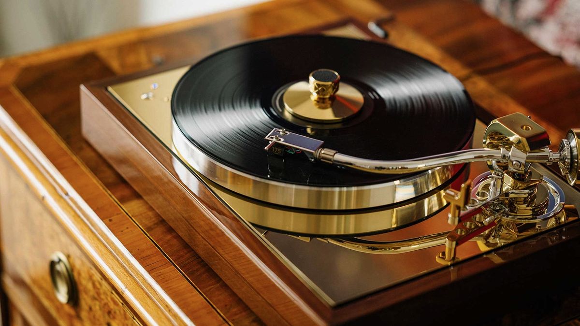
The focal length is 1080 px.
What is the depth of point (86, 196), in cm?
109.5
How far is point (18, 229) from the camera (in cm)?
127.8
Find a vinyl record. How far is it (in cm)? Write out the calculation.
Position in the image: (373, 133)
Endpoints: (174, 114), (473, 112)
Span in the image = √((473 - 174)² + (114 - 112)²) = 299 px
Real span ≈ 29.3 cm
Depth = focal length × real span / span in the image = 1080 × 29.3 / 299 = 105.8 cm
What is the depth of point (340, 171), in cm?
96.7
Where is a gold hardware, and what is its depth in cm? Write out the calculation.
Position in the image: (322, 98)
Endpoints: (282, 97), (363, 98)
Span in the image = √((363 - 282)² + (98 - 97)²) = 81 px
Real span ≈ 7.9 cm
Depth = focal length × real span / span in the image = 1080 × 7.9 / 81 = 105.3 cm
